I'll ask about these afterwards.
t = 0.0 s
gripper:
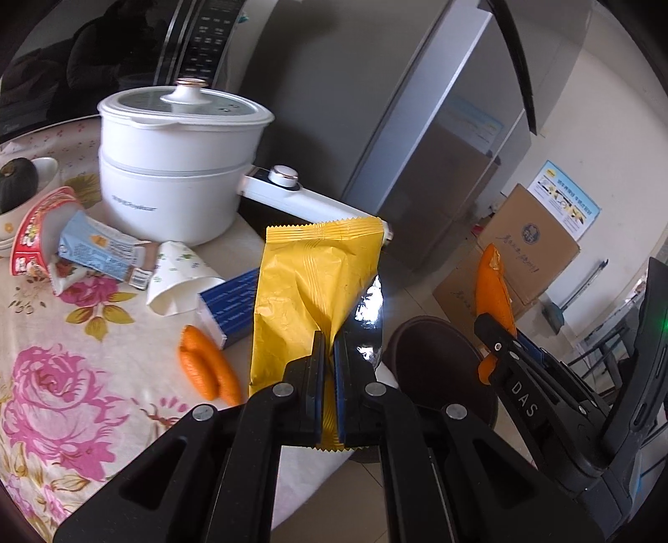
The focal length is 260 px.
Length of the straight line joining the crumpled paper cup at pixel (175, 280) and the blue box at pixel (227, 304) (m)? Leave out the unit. 0.061
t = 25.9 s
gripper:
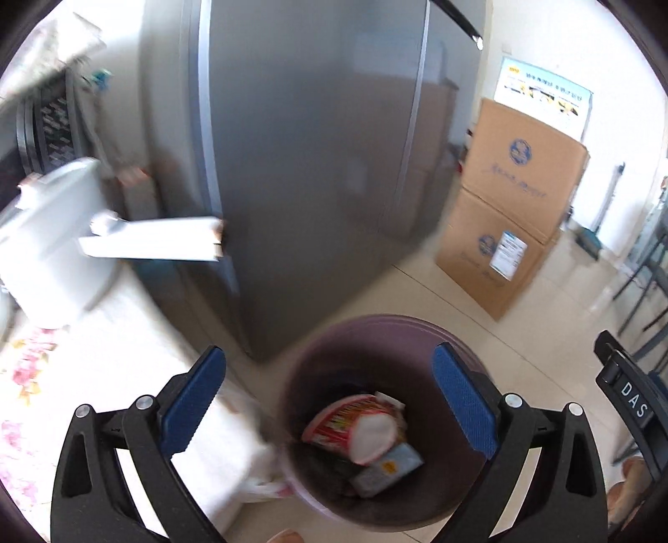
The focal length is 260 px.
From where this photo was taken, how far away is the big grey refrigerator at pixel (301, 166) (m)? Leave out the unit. 0.317
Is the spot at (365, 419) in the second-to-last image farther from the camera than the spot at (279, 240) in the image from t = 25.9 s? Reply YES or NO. NO
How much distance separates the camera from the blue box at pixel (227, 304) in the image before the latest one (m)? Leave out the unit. 0.232
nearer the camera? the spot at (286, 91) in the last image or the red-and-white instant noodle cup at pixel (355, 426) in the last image spot at (286, 91) in the last image
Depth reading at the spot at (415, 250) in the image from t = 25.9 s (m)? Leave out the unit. 0.894
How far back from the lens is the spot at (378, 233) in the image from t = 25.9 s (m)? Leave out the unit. 0.593
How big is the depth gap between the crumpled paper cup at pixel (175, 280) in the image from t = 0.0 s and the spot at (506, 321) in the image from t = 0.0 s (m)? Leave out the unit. 0.071
